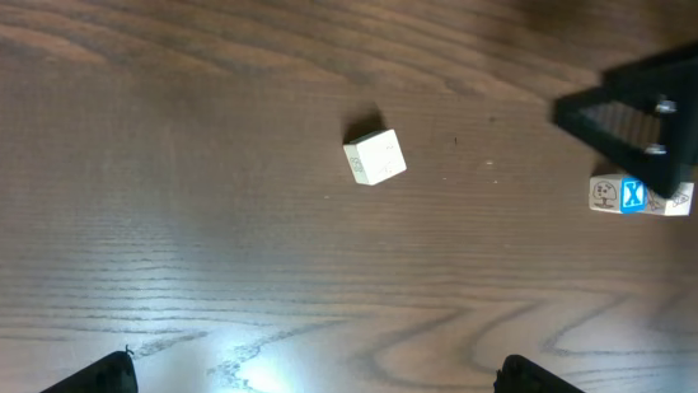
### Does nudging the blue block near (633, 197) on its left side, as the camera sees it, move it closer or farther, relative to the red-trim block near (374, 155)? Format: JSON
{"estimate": "farther"}

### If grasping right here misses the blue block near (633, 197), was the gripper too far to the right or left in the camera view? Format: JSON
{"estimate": "left"}

